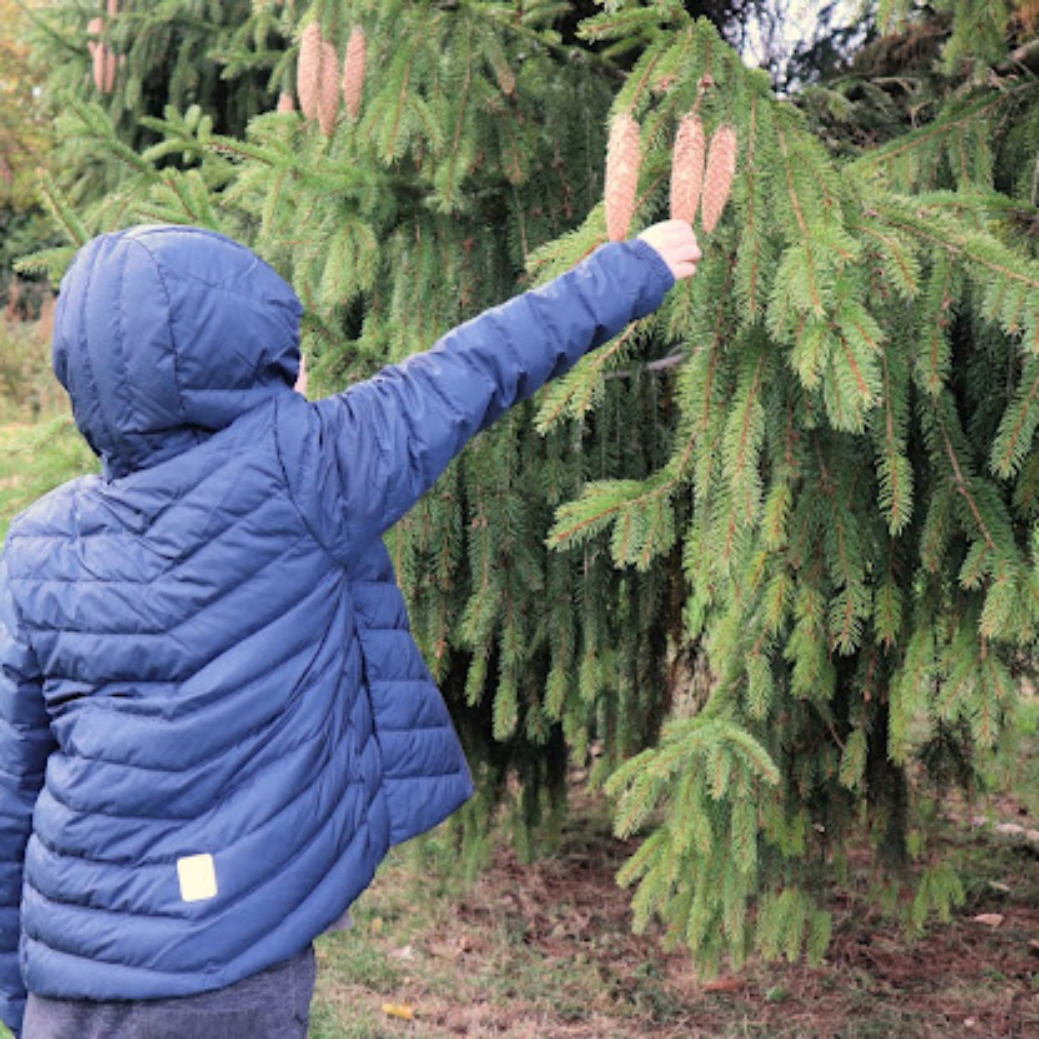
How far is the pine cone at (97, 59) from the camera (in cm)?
519.9
